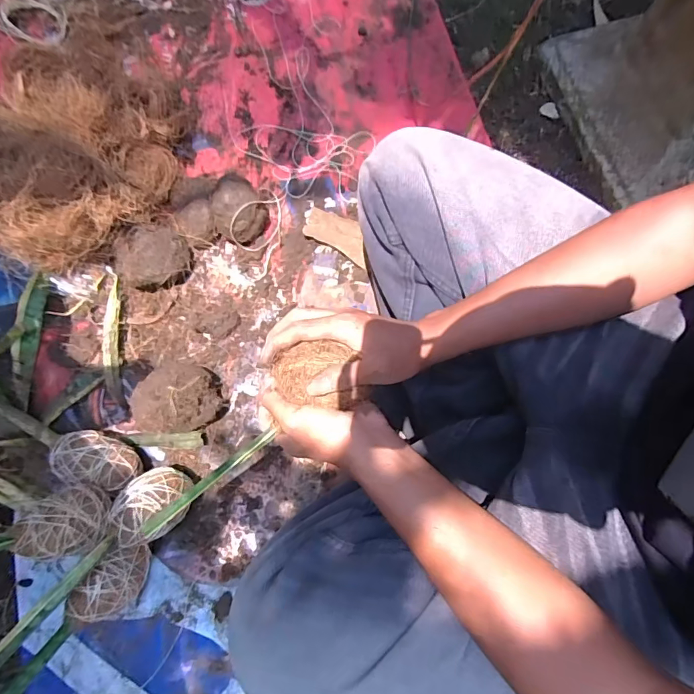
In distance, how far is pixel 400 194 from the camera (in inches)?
17.07

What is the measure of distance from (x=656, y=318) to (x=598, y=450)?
125 millimetres

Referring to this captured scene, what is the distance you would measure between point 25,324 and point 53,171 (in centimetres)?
19.8

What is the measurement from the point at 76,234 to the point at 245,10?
0.505 meters

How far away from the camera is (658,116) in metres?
0.560

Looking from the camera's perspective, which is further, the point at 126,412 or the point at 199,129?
the point at 199,129

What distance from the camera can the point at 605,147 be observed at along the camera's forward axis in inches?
23.61

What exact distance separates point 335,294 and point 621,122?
0.448 m

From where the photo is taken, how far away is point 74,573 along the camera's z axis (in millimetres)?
428

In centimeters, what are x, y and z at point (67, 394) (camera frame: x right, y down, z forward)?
(-35.8, 6.1, 56.1)

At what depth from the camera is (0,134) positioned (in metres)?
0.474

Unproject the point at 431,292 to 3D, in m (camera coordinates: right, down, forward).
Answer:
(0.085, -0.055, 0.444)

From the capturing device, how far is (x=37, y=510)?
43.7 centimetres

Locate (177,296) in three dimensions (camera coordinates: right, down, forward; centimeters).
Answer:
(-23.3, -6.9, 60.2)

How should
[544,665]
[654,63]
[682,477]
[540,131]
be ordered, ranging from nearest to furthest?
[544,665], [682,477], [654,63], [540,131]

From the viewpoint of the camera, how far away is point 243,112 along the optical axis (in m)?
0.690

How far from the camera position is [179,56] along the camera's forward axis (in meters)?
0.723

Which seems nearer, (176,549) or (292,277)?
(176,549)

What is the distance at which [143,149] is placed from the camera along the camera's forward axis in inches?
23.36

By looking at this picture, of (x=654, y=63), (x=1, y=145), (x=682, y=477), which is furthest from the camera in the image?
(x=654, y=63)

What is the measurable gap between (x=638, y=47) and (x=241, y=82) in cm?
55.8

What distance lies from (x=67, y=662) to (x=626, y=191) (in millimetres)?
905

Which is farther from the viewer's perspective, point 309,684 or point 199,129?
point 199,129
